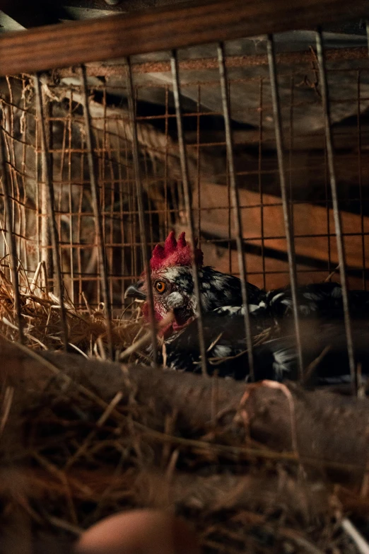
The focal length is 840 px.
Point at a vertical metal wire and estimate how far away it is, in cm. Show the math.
Location: (336, 207)
Edges: (319, 29), (355, 391)
Apparent size = √((355 − 319)² + (391 − 29)²) = 364 px
Actual size ≈ 35.0 cm
Depth = focal length × actual size / apparent size = 840 × 35.0 / 364 = 80.8 cm
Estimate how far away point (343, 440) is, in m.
0.778
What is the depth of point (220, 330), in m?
1.045
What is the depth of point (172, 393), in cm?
81.2
